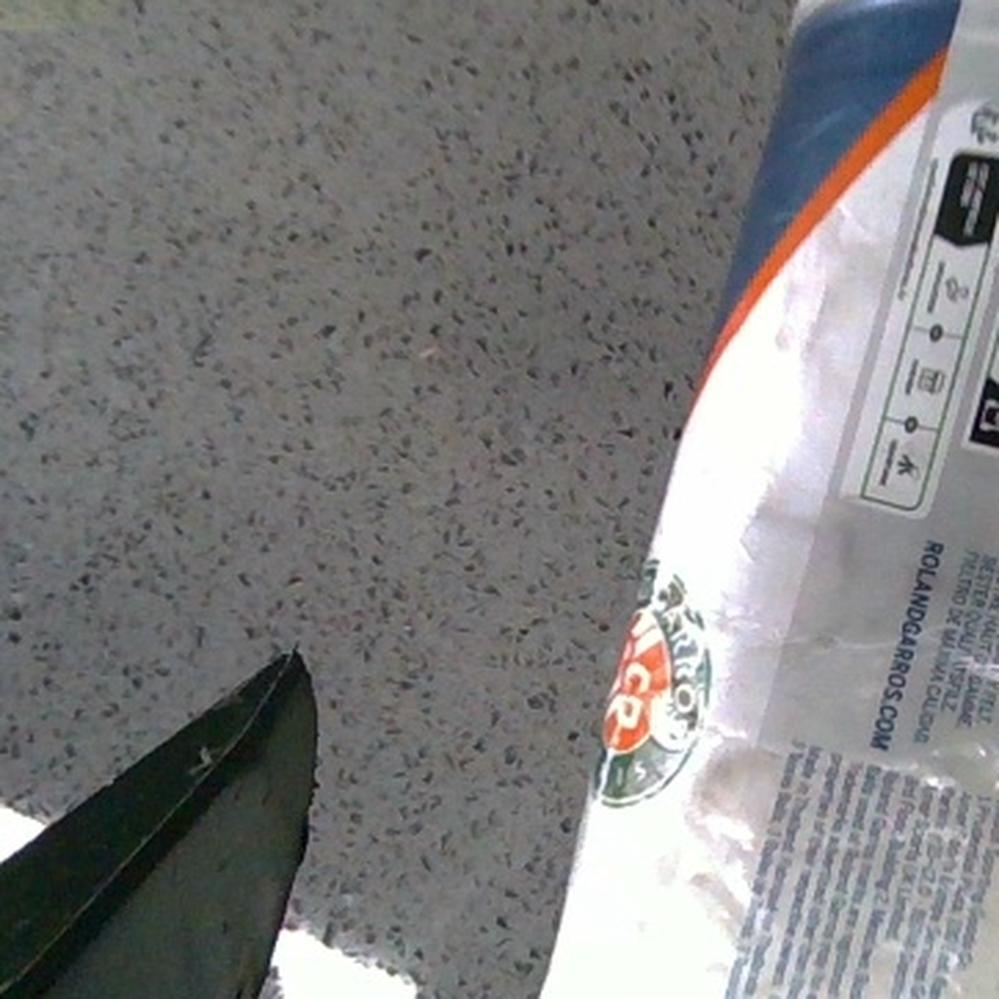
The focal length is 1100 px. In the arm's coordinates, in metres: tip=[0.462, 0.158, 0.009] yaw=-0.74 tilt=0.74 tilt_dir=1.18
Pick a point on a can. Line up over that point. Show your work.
Can: at (994, 602)
Where the gripper would land: (788, 683)
Gap right in the picture ≈ 0.022 m
Gap up in the picture ≈ 0.009 m
Picture right, in the arm's axes = (cos(yaw), sin(yaw)) = (cos(-0.74), sin(-0.74)) = (0.738, -0.674)
Picture up, in the arm's axes = (-sin(yaw), cos(yaw)) = (0.674, 0.738)
Move = gap right × picture right + gap up × picture up = 0.022 × (0.738, -0.674) + 0.009 × (0.674, 0.738) = (0.022, -0.008) m
Target = tip + move = (0.462, 0.158) + (0.022, -0.008) = (0.484, 0.150) m
Distance to move = √(0.022² + (-0.008)²) = 0.023 m
Lined up before the move (within 0.02 m)? 0.023 ≥ 0.02, so no
